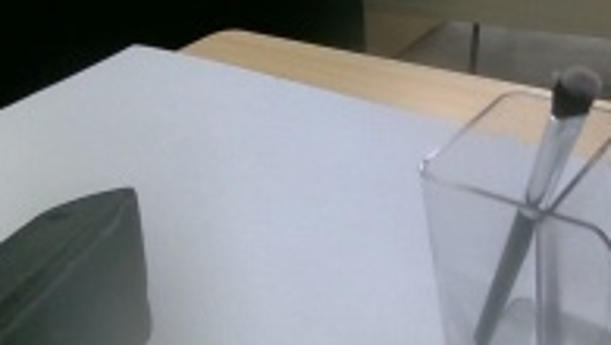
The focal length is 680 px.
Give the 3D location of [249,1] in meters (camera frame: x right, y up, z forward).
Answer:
(-0.111, 0.353, 1.433)

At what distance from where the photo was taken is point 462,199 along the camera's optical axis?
20.1 centimetres

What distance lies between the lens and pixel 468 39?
7.095 feet

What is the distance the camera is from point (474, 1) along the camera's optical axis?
1653 mm

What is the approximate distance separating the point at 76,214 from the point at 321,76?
0.501 meters

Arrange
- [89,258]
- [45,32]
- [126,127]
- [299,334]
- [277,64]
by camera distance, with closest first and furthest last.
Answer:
[89,258]
[299,334]
[126,127]
[277,64]
[45,32]

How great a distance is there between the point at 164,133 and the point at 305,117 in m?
0.100

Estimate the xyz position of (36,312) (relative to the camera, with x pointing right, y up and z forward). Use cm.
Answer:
(-2.6, -1.4, 7.1)

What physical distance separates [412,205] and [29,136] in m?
0.312

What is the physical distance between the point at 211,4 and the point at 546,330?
1.248 meters

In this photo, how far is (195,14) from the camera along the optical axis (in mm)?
1331

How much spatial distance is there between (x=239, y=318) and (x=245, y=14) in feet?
3.919

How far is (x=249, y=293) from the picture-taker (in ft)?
1.090

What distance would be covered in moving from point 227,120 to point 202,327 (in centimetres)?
20.2

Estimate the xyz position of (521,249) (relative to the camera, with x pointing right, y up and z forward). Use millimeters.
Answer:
(64, -23, 194)

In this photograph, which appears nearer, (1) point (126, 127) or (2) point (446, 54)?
(1) point (126, 127)

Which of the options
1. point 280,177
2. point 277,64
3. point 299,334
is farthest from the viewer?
point 277,64

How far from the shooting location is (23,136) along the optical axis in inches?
21.11

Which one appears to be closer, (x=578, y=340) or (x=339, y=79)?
(x=578, y=340)

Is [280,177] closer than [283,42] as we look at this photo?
Yes

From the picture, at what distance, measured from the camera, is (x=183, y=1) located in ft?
4.262

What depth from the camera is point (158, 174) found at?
0.447 meters

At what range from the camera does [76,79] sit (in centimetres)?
61.2
